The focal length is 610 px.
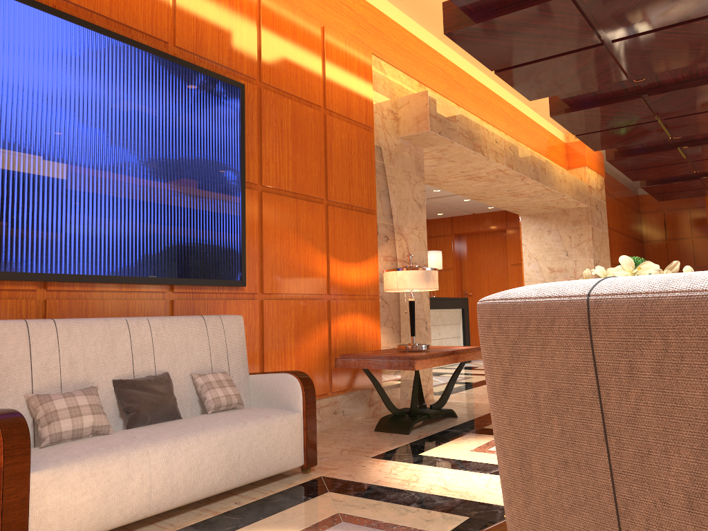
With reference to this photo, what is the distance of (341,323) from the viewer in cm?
520

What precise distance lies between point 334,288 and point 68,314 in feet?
7.72

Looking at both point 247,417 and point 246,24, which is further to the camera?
point 246,24

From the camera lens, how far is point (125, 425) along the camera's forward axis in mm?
3062

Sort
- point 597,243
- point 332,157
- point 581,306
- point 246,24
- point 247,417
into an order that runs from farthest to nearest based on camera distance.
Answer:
1. point 597,243
2. point 332,157
3. point 246,24
4. point 247,417
5. point 581,306

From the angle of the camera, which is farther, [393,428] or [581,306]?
[393,428]

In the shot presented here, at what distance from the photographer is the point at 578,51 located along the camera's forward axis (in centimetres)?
569

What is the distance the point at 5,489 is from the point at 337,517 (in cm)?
137

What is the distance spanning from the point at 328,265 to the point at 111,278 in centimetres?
208

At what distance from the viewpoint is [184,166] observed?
3.90 meters

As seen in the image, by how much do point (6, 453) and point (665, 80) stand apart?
22.9 ft

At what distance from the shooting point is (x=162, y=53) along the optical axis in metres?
3.82

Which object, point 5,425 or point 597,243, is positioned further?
point 597,243

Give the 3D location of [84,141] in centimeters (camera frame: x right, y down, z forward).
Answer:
(-147, -54, 334)

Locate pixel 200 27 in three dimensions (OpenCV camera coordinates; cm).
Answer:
(-105, -146, 418)

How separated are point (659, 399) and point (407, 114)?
5.85 m

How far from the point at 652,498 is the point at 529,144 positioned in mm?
9577

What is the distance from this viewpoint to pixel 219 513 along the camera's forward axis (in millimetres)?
2912

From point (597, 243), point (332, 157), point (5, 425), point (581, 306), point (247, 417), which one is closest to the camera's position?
point (581, 306)

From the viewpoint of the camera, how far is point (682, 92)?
6.85m

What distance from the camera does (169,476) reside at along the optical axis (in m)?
2.77

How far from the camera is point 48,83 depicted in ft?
10.5

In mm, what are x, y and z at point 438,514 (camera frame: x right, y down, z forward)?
(388, 1255, 2808)
